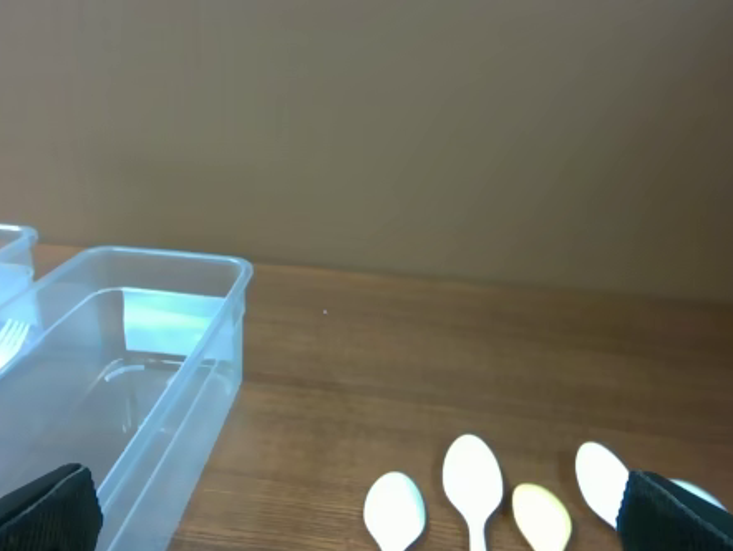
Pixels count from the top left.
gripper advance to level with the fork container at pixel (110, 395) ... 26.0 centimeters
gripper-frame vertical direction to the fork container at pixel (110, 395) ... down
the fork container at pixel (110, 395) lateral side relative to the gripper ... left
